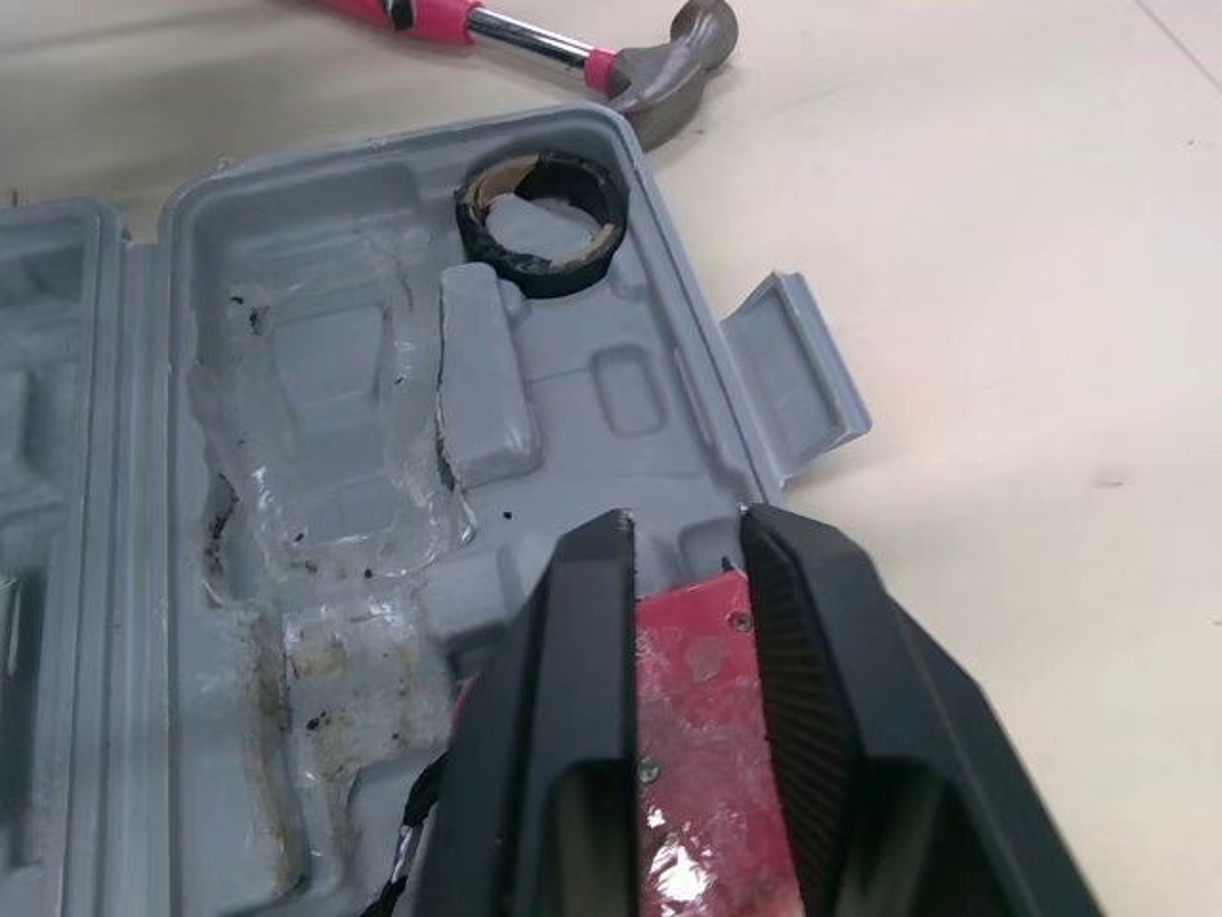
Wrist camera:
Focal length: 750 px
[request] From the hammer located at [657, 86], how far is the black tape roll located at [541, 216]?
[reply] 2.2 in
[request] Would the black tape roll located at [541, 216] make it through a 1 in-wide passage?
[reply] No
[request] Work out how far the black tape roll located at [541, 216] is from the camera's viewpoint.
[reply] 7.8 in
